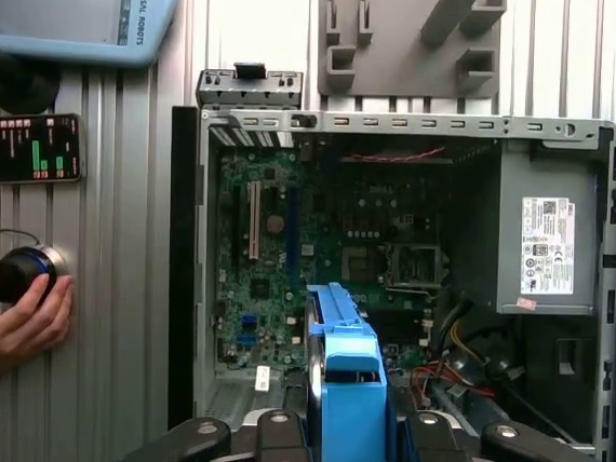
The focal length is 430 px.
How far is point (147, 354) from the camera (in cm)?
49.8
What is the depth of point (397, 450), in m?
0.118
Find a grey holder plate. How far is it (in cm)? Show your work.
Location: (403, 34)
Edges: (320, 34), (498, 34)
Apparent size = 498 - 320 = 178 px
True size ~ 20.7 cm
Distance from the camera = focal length * true size / apparent size = 430 * 20.7 / 178 = 50.0 cm
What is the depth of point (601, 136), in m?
0.325
